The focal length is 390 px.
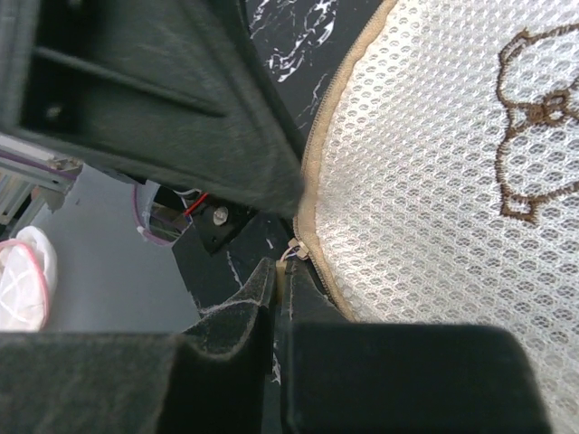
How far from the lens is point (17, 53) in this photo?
0.325 feet

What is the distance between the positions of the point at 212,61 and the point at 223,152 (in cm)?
2.6

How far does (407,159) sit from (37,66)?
11.6cm

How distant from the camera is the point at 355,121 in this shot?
0.524ft

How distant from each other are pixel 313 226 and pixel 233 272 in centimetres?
22.5

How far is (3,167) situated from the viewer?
0.614 metres

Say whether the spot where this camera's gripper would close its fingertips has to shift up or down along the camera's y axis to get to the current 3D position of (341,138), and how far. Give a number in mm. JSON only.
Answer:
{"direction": "up", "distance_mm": 51}

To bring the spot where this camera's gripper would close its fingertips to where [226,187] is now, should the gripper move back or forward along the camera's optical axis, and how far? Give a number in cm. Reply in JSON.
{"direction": "back", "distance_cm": 3.0}

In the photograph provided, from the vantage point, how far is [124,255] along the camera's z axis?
1.607 ft

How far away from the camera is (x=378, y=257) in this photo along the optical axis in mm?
135

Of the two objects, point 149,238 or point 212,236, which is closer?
point 212,236

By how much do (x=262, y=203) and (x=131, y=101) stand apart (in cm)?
4.8

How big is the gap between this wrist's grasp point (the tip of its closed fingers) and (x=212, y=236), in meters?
0.250

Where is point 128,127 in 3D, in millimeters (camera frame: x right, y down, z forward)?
(-47, -26, 116)

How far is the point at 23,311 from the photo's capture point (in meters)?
0.529

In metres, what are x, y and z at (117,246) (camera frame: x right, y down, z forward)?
(-0.220, 0.038, 0.506)

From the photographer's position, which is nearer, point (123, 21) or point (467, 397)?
point (467, 397)

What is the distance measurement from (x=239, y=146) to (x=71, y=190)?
2.090 feet

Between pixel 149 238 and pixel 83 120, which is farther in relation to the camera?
pixel 149 238

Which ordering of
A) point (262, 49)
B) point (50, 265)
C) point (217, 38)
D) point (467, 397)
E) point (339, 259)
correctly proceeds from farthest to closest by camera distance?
1. point (50, 265)
2. point (262, 49)
3. point (339, 259)
4. point (217, 38)
5. point (467, 397)

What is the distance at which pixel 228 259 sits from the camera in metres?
0.370

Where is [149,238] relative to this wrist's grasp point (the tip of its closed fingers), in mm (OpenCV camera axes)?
(-160, 6, 314)

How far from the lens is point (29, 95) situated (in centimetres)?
10.3

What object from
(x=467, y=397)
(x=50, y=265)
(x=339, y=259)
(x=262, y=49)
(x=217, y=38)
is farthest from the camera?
(x=50, y=265)

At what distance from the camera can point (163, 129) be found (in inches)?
4.57

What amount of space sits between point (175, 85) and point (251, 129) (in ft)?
0.081

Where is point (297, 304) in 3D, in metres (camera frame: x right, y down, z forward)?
(0.002, 0.021, 0.095)
